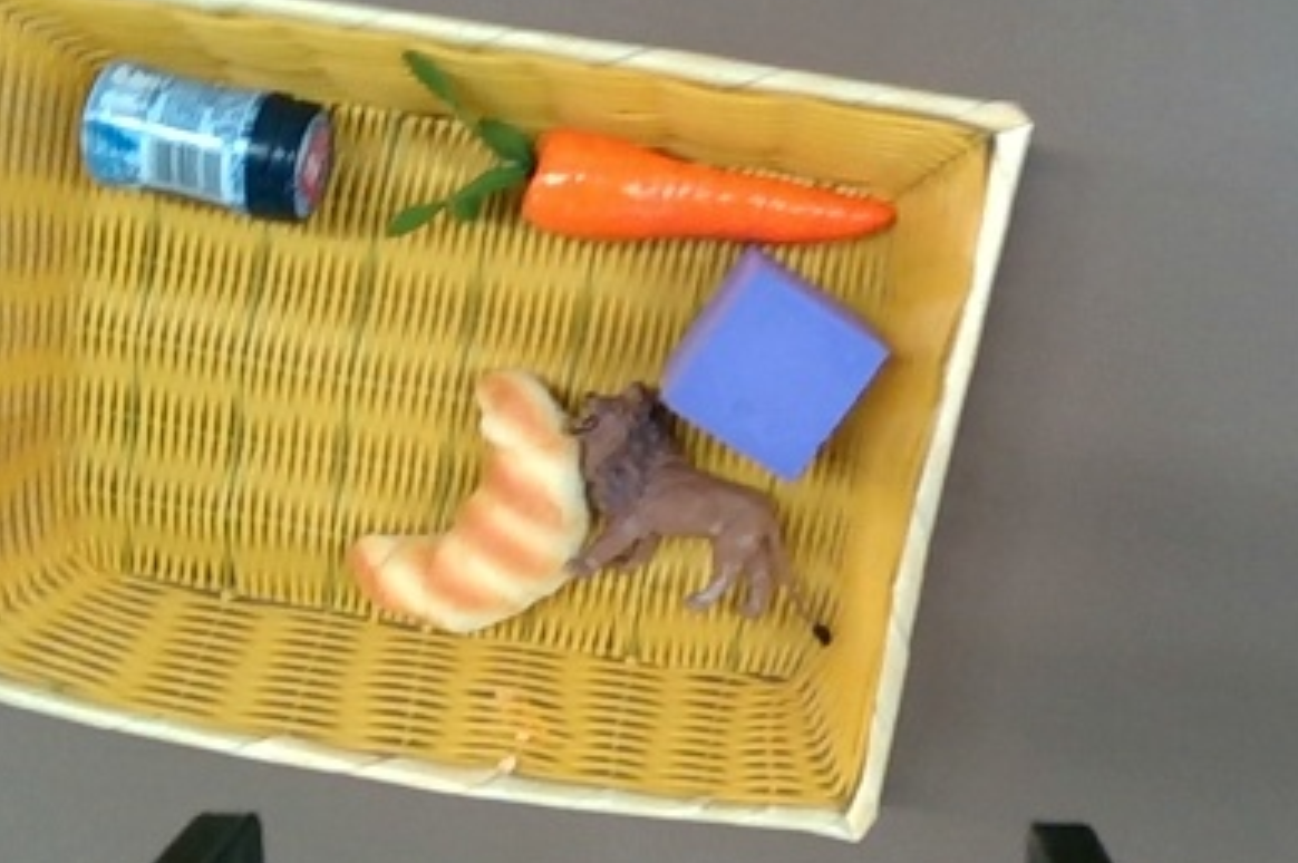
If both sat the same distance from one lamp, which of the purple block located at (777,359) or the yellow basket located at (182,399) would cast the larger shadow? the yellow basket
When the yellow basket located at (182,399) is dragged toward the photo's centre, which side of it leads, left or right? right
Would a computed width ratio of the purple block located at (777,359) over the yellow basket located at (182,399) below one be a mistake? no
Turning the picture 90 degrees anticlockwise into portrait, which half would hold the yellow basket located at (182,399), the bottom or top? bottom
